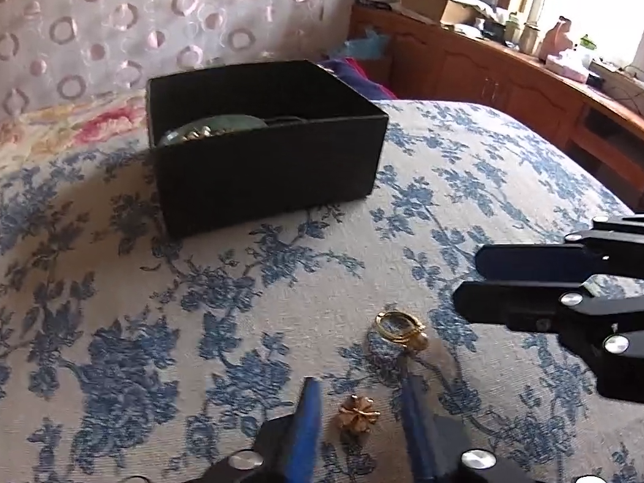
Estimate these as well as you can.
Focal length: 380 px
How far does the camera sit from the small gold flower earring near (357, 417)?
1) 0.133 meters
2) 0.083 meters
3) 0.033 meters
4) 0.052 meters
1
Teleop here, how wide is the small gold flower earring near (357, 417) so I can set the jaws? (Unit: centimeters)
1.5 centimeters
